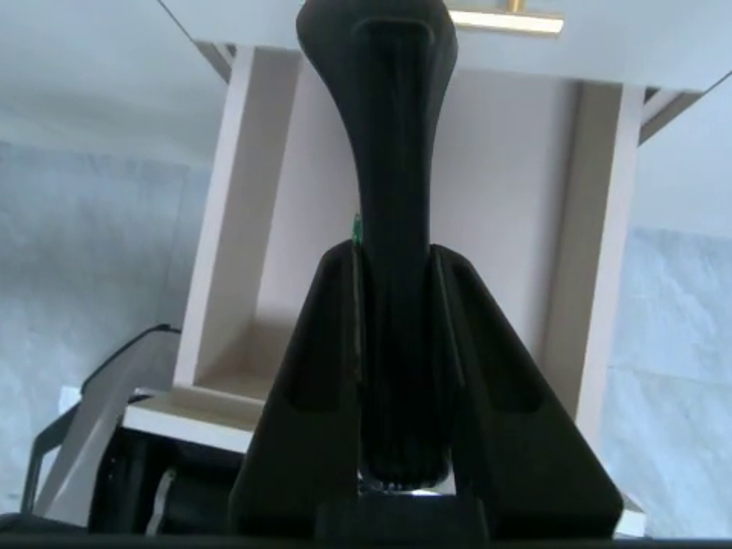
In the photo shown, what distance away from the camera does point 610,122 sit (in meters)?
0.474

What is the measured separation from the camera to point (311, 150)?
0.594 metres

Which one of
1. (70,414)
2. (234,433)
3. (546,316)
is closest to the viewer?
(234,433)

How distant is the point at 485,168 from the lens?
0.590 metres

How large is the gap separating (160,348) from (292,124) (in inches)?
14.85

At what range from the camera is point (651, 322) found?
35.64 inches

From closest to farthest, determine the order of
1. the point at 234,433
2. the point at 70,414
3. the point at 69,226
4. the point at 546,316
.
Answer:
the point at 234,433 < the point at 546,316 < the point at 70,414 < the point at 69,226

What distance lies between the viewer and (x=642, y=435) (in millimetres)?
904

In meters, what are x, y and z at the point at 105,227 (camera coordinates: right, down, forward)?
(-0.548, -0.099, 1.040)

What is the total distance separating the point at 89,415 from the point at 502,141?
0.713 m

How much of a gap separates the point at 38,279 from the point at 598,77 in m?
1.111

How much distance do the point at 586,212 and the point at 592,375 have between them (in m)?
0.165

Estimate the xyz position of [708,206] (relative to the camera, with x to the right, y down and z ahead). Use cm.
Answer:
(50.6, -10.1, 74.2)

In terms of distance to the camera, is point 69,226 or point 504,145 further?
point 69,226

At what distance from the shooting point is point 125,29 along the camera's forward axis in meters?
0.429

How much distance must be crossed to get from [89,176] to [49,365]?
412 mm

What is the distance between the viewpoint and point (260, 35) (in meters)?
0.409

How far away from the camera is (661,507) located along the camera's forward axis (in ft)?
2.948

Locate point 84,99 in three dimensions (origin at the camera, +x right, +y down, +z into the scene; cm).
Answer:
(-36.7, -22.8, 64.0)

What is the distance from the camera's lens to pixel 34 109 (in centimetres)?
72.1

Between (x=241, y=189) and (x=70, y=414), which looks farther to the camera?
(x=70, y=414)

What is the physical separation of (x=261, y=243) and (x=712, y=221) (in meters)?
0.731

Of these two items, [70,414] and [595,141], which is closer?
[595,141]
